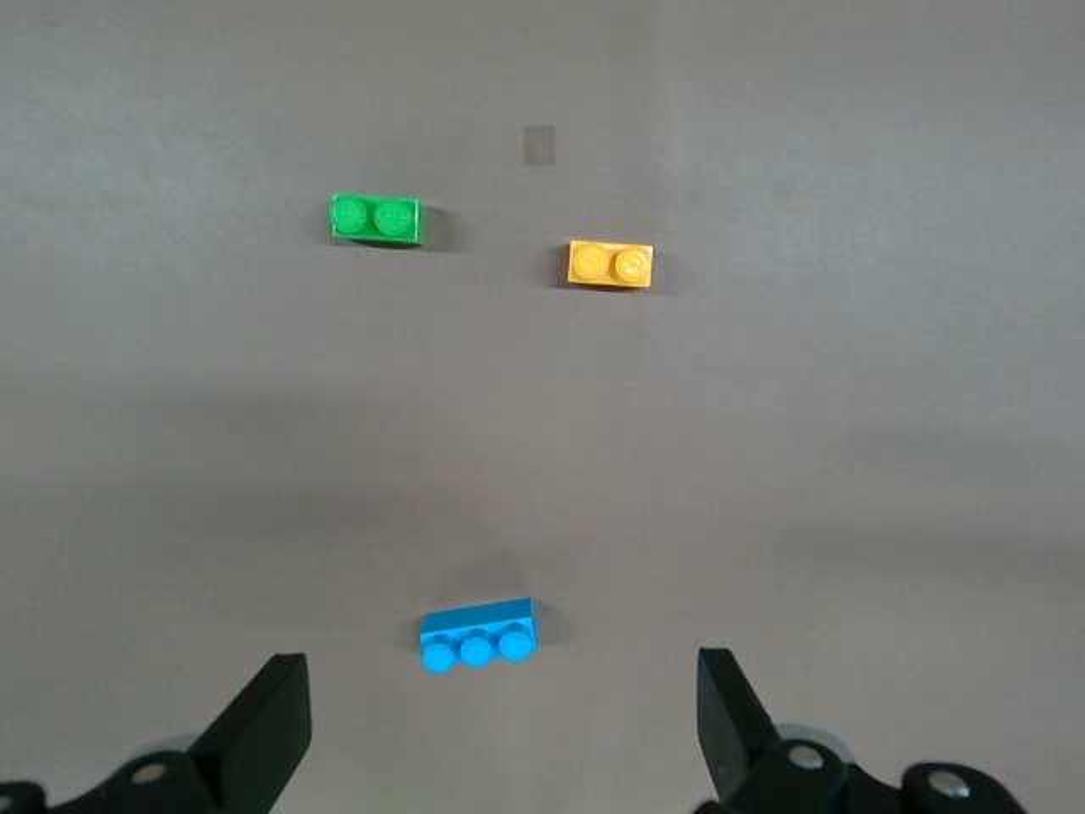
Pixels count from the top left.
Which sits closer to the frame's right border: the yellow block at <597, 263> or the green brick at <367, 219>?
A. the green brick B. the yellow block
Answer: B.
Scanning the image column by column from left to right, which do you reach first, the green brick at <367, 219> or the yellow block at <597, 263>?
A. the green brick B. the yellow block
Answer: A.
